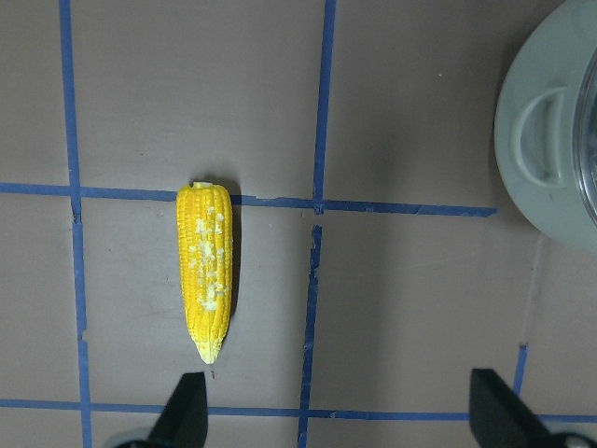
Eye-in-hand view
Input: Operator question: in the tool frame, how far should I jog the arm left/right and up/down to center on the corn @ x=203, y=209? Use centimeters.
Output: To line the gripper up with the corn @ x=203, y=209 in its own frame, it should move 10.0 centimeters to the left and 4.6 centimeters up.
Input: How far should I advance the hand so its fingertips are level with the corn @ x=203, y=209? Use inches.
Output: Something like 9.0 inches.
